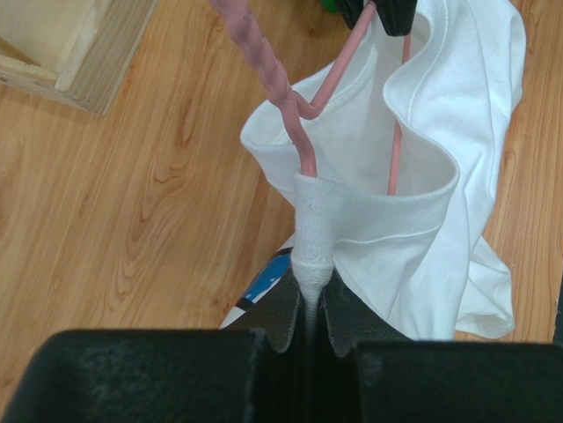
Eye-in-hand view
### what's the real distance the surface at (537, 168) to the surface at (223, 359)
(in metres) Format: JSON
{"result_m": 0.359}

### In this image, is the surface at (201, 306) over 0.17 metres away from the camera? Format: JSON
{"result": true}

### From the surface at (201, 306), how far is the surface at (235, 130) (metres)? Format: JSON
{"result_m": 0.169}

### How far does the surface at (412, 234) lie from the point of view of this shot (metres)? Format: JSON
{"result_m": 0.152}

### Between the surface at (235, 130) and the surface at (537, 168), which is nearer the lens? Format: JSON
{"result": "surface at (537, 168)"}

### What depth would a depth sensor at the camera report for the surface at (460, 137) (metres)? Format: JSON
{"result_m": 0.224}

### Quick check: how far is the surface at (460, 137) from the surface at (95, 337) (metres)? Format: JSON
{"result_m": 0.234}

